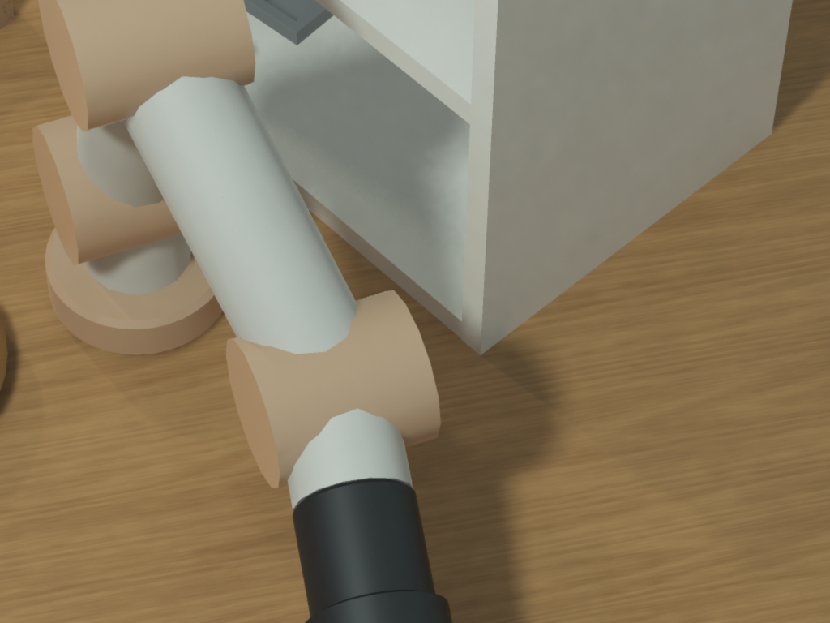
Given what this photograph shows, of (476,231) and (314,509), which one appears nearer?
(314,509)

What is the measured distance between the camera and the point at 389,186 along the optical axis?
2.093m

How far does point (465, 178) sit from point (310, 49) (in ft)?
0.510

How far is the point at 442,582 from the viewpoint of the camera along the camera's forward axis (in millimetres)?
1926

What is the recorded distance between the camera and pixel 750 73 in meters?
2.066

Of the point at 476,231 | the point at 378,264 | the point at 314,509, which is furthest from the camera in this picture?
the point at 378,264

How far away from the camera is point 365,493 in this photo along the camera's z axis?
1.768 m

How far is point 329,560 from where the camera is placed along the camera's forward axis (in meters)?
1.759

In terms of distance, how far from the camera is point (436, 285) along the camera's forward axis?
204.3 cm

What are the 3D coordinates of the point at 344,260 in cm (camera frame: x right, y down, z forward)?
(-4.6, -3.3, 207.7)

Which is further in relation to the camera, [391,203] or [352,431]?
[391,203]

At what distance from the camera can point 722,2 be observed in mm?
1972

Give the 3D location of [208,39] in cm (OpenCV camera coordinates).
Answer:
(-11.4, -15.1, 174.9)

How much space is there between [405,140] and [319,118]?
0.061 meters

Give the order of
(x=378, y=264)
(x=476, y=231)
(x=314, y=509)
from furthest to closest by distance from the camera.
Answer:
1. (x=378, y=264)
2. (x=476, y=231)
3. (x=314, y=509)

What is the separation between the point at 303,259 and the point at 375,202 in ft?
0.997

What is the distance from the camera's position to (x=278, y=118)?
2.128 metres

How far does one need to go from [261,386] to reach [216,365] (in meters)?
0.250

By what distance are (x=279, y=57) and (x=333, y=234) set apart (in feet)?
0.485

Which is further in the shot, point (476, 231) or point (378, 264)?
point (378, 264)

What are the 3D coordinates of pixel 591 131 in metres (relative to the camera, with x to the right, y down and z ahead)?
(0.109, -0.111, 1.951)

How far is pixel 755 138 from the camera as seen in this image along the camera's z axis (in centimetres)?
213.4

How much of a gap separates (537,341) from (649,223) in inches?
4.83
